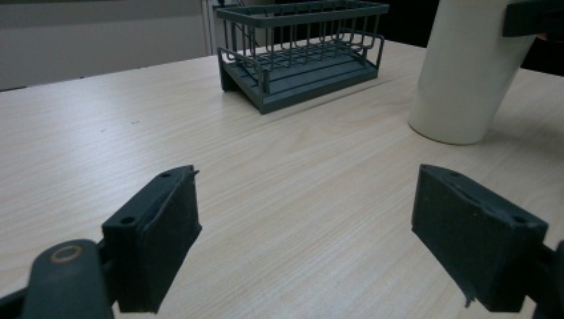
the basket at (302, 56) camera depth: 452 millimeters.
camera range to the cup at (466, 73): 262 millimeters.
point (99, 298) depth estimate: 49 millimeters.
